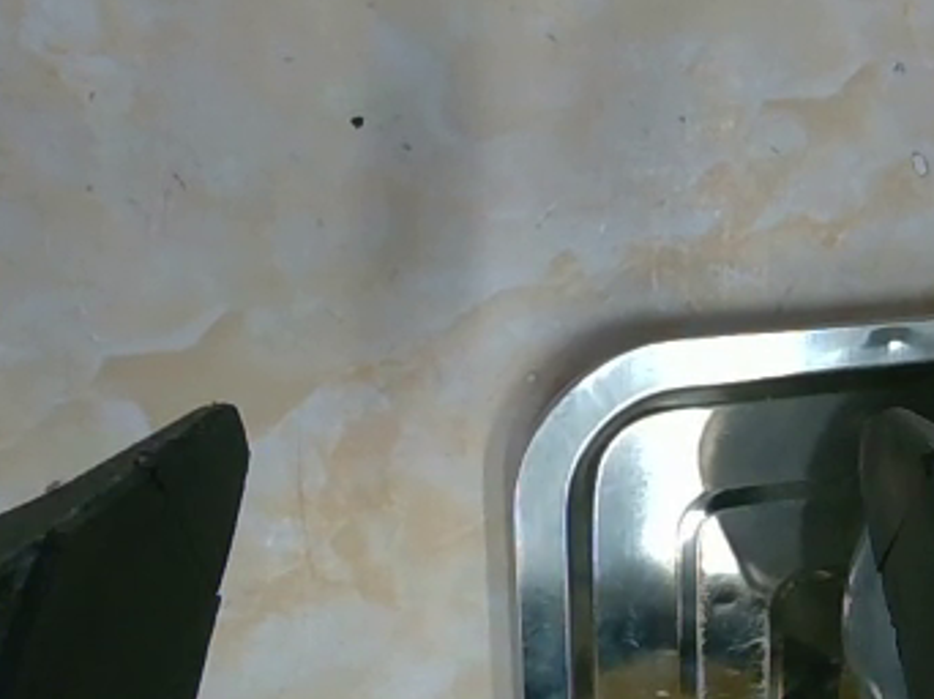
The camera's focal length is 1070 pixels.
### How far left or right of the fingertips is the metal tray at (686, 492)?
3.1 cm to the right

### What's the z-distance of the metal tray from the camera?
about 24.7 cm

